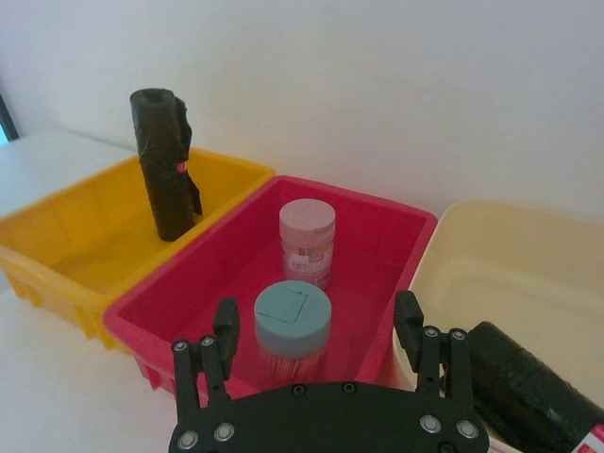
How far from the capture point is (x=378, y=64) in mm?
373

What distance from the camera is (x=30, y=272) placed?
0.289 metres

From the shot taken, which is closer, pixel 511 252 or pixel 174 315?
pixel 174 315

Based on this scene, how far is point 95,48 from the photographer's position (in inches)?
21.67

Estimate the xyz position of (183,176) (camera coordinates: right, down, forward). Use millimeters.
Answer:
(-127, -53, 393)

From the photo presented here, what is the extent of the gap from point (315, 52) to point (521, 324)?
0.341 m

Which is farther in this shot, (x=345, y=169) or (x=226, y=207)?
(x=345, y=169)

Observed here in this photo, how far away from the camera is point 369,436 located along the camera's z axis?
0.099 m

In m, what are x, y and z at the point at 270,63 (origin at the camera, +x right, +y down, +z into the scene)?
(-0.039, -0.190, 0.431)

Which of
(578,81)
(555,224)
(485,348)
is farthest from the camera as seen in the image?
(555,224)

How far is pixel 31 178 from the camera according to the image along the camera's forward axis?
0.544 metres

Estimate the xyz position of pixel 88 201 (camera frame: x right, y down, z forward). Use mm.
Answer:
(-237, -27, 405)

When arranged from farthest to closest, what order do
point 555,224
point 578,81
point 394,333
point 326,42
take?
point 326,42 > point 555,224 > point 578,81 > point 394,333

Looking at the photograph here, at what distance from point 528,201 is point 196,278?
1.094 feet

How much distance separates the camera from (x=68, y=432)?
256mm

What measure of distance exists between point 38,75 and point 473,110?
28.46 inches

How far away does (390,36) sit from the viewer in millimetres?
353

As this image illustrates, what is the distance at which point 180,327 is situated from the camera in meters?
0.318

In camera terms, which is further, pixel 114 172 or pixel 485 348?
pixel 114 172

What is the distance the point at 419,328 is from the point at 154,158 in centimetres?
30.8

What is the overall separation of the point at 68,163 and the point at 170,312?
16.75 inches

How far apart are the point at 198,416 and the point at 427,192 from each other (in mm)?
374

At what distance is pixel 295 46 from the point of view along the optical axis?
40.5cm
